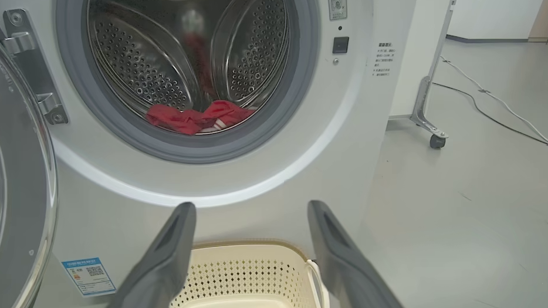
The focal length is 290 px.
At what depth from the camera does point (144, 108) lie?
0.434 meters

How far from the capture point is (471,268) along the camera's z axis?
628mm

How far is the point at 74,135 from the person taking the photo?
349mm

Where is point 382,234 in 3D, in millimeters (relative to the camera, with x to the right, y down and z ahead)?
(254, 193, 695)

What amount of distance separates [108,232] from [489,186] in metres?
1.002

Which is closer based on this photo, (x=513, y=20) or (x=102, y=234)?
(x=102, y=234)

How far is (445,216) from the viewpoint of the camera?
768mm

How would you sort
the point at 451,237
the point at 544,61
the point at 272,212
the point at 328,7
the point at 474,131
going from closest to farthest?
the point at 328,7 < the point at 272,212 < the point at 451,237 < the point at 474,131 < the point at 544,61

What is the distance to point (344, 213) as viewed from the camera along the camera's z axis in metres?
0.528

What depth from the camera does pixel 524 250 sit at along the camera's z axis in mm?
680

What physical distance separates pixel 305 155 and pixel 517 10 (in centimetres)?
295.7

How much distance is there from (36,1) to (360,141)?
443 mm

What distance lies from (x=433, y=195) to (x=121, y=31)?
0.903m

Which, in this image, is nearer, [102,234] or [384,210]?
[102,234]

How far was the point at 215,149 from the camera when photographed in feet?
1.363

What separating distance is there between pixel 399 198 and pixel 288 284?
46.7 centimetres

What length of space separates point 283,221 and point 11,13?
459mm

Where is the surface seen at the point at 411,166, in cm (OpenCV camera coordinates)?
(44.0, 4.2, 95.8)

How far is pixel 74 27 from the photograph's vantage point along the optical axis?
0.953 feet

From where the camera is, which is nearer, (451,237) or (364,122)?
(364,122)

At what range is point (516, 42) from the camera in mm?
2494

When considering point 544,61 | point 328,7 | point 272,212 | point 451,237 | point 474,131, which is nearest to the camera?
point 328,7

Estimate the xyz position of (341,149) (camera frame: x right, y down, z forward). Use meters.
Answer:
(0.103, -0.006, 0.450)
